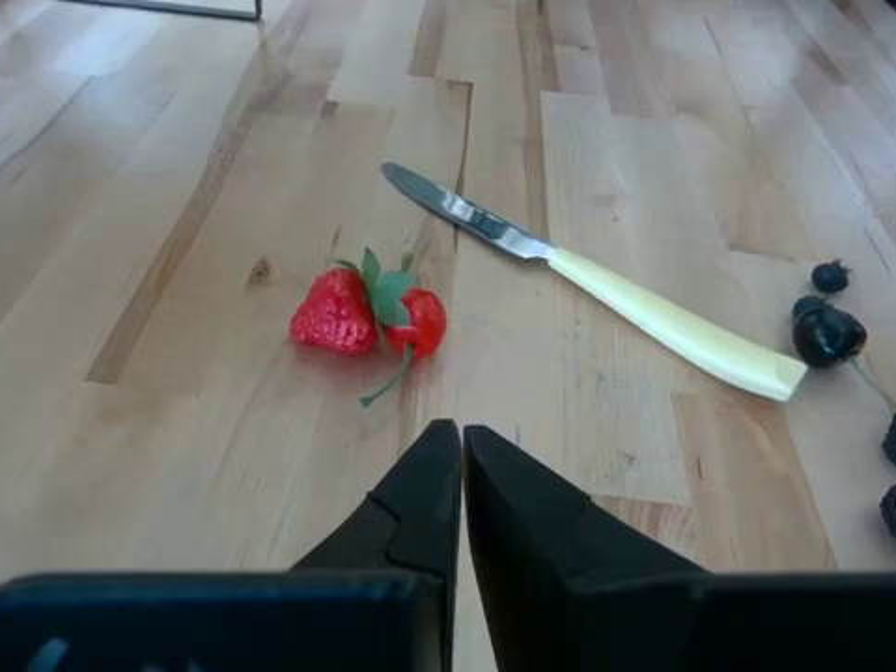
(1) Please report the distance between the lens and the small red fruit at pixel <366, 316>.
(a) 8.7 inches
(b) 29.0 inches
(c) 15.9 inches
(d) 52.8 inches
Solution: (a) 8.7 inches
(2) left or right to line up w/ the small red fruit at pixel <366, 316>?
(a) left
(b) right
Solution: (a) left
